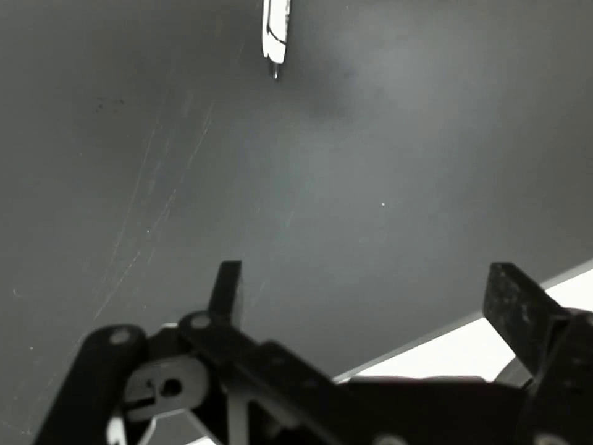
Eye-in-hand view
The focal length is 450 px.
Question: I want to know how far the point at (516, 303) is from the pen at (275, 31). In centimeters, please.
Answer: 20.5 cm.

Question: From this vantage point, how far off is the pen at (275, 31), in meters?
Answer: 0.270 m.

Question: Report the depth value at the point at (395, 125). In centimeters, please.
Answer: 30.7 cm.

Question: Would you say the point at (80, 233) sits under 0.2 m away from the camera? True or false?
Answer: False.

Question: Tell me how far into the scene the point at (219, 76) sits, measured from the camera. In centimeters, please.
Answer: 28.0 cm.

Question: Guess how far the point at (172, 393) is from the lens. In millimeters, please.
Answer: 114 mm.

